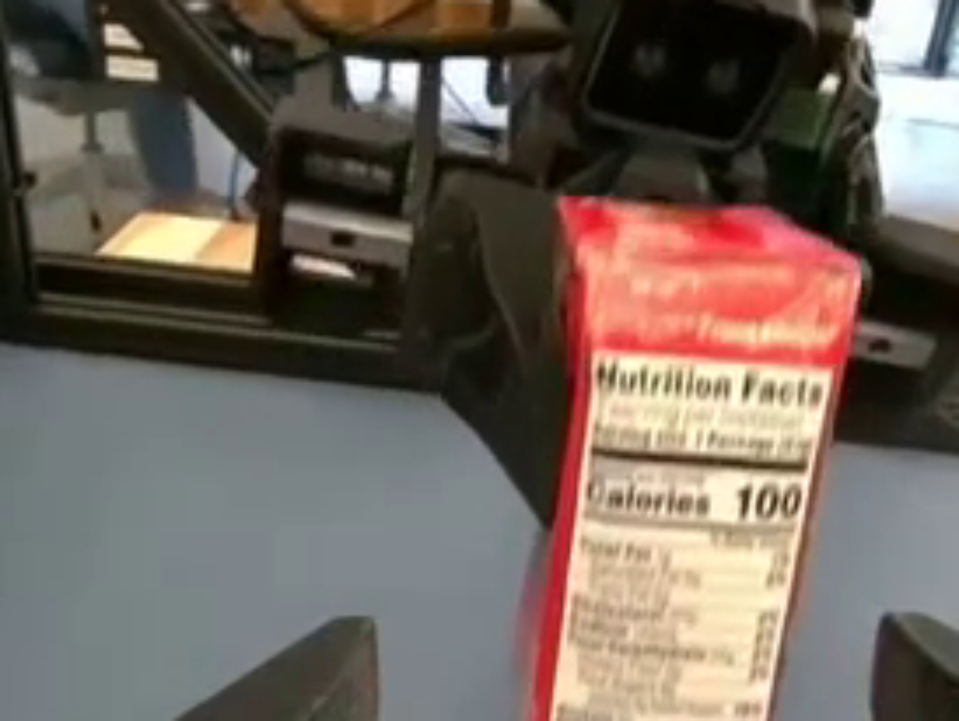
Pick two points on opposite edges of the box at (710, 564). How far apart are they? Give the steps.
Actual span ~ 3.7 cm
Opposite edges: (548, 552), (799, 572)
Span in pixels = sqrt((799 - 548)**2 + (572 - 552)**2) = 252 px
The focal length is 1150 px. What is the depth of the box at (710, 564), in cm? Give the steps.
Distance = focal length * actual span / span in pixels = 1150 * 3.7 / 252 = 16.9 cm
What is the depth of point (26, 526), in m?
0.422
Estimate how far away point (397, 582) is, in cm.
41.5
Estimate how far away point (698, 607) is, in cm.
16.9
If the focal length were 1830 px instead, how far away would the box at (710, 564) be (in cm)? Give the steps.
Distance = focal length * actual span / span in pixels = 1830 * 3.7 / 252 = 26.9 cm
